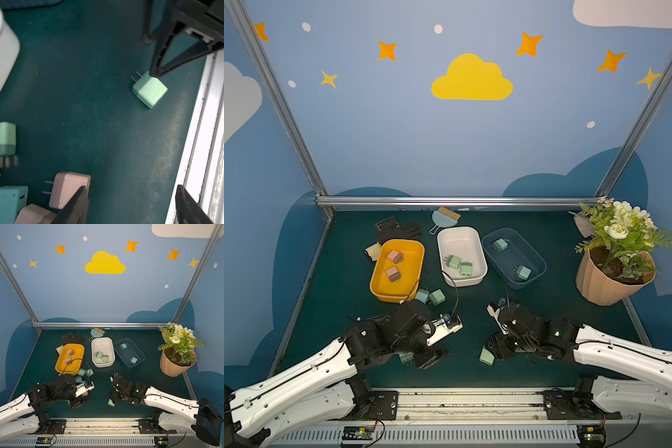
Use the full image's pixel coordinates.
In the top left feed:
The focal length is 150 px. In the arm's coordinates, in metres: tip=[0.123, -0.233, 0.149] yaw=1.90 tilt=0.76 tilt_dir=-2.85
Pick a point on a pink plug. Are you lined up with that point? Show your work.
Pink plug: at (69, 189)
Spot straight below the gripper: (128, 163)
Error right in the image ≈ -0.079 m
Error up in the image ≈ -0.026 m
Image right, in the arm's axes = (cos(yaw), sin(yaw)) = (cos(1.90), sin(1.90)) = (-0.323, 0.946)
Image up, in the arm's axes = (-sin(yaw), cos(yaw)) = (-0.946, -0.323)
Move = error right * image right + error up * image up = -0.079 * (-0.323, 0.946) + (-0.026) * (-0.946, -0.323) = (0.050, -0.066) m
Goal = tip + move = (0.123, -0.233) + (0.050, -0.066) = (0.173, -0.299) m
Length of the move = sqrt(0.050^2 + (-0.066)^2) = 0.083 m
Lined up (within 0.02 m)? 0.083 >= 0.02, so no
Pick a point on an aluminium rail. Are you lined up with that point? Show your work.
Aluminium rail: at (219, 121)
Spot straight below the gripper: (128, 163)
Error right in the image ≈ 0.157 m
Error up in the image ≈ 0.064 m
Image right, in the arm's axes = (cos(yaw), sin(yaw)) = (cos(1.90), sin(1.90)) = (-0.323, 0.946)
Image up, in the arm's axes = (-sin(yaw), cos(yaw)) = (-0.946, -0.323)
Move = error right * image right + error up * image up = 0.157 * (-0.323, 0.946) + 0.064 * (-0.946, -0.323) = (-0.111, 0.128) m
Goal = tip + move = (0.123, -0.233) + (-0.111, 0.128) = (0.012, -0.105) m
Length of the move = sqrt((-0.111)^2 + 0.128^2) = 0.169 m
Lined up (within 0.02 m)? 0.169 >= 0.02, so no
